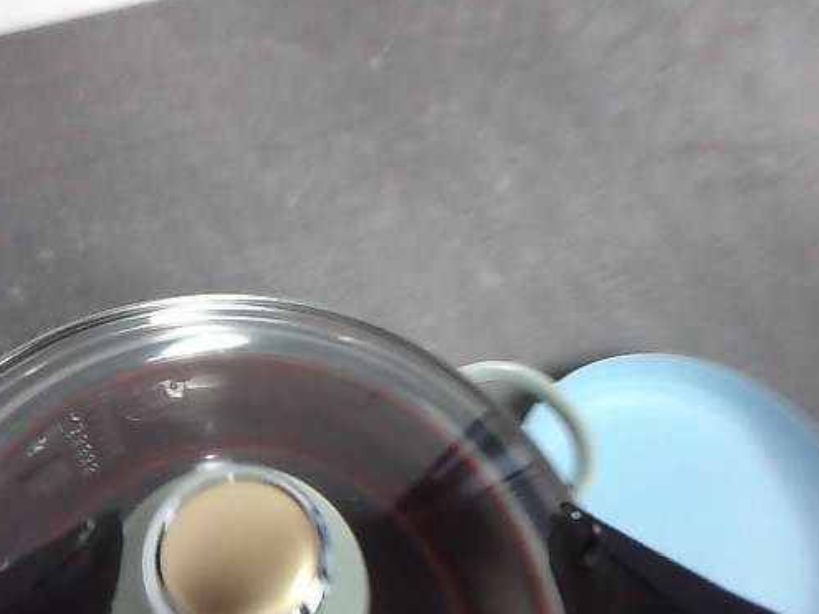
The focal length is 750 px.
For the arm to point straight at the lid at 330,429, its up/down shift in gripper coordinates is 4.9 centimetres down.
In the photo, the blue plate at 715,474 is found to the right of the gripper.
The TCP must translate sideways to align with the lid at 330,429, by 0.4 centimetres to the left.
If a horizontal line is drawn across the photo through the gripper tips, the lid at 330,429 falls above it.
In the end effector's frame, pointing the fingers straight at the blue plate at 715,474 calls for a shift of 21.5 centimetres to the right and 13.0 centimetres down.
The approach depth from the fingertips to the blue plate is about 27.2 centimetres.
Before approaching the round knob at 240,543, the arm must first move 2.5 centimetres to the left and 3.3 centimetres down.
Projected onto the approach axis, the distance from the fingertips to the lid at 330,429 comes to 15.3 centimetres.
